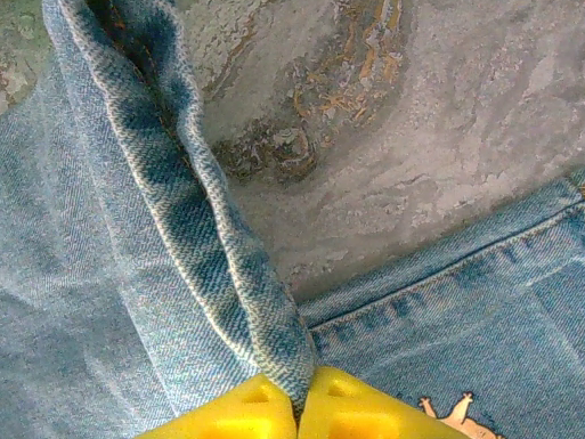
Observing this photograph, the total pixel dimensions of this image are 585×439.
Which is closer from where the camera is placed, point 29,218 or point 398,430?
point 398,430

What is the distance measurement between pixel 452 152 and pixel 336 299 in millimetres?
82

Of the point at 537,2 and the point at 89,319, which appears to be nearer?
the point at 537,2

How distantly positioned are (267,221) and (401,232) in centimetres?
6.1

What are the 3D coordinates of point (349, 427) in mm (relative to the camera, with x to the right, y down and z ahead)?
(9, 33, 71)

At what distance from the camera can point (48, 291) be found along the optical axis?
21.6cm

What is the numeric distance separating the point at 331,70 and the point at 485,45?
0.066m

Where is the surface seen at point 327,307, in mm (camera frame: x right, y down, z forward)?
(16, 40, 202)

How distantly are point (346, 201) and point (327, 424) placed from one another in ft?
0.458

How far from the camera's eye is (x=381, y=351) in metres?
0.199

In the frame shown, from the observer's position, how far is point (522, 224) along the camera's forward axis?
18.5 centimetres

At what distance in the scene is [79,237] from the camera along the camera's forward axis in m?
0.211

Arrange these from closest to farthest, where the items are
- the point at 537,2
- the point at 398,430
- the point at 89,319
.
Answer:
the point at 398,430
the point at 537,2
the point at 89,319

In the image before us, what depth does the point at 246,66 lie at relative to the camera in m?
0.207

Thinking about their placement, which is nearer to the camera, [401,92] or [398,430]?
[398,430]

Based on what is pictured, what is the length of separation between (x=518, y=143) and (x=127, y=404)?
213 millimetres

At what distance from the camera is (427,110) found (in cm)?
19.4

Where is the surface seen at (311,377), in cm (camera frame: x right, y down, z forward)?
(0.4, 3.0, 8.5)

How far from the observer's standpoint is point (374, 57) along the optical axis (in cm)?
19.7

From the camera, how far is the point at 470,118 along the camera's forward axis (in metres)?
0.191

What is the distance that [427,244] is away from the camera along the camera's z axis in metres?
0.197

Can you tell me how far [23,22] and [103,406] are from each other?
0.644 ft

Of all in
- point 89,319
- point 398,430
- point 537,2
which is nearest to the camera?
point 398,430
